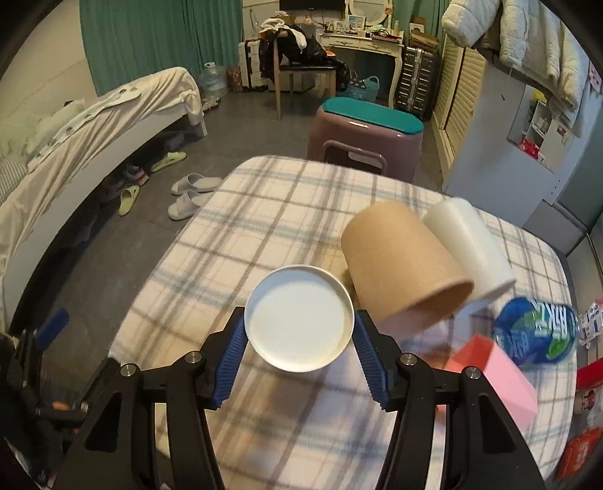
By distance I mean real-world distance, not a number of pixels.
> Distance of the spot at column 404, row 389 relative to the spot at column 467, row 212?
0.18 m
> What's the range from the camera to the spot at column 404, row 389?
0.06 m
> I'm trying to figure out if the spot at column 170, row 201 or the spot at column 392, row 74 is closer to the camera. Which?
the spot at column 170, row 201
